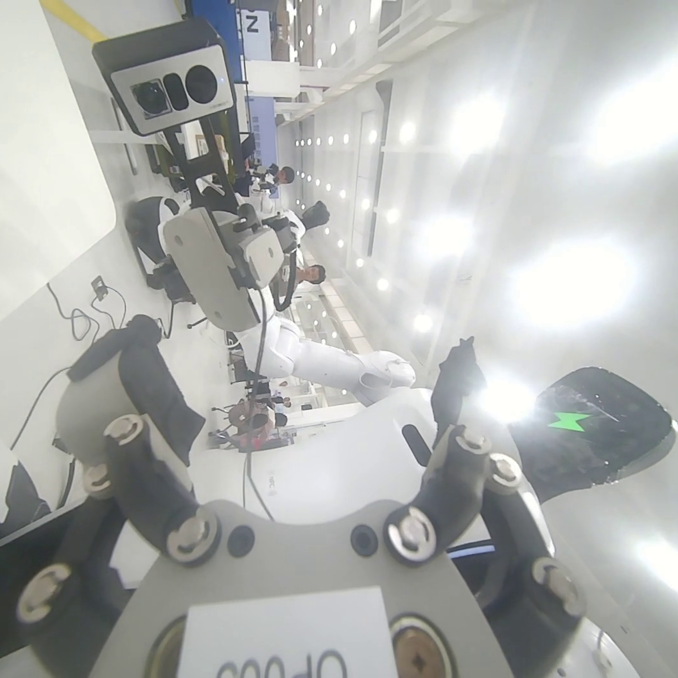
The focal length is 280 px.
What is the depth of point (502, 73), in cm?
377.1
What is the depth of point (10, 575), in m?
0.506
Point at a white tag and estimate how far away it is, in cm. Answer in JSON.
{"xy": [336, 634], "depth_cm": 4.6}
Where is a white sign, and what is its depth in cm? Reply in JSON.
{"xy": [253, 24], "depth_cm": 486.6}
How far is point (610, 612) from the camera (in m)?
3.536
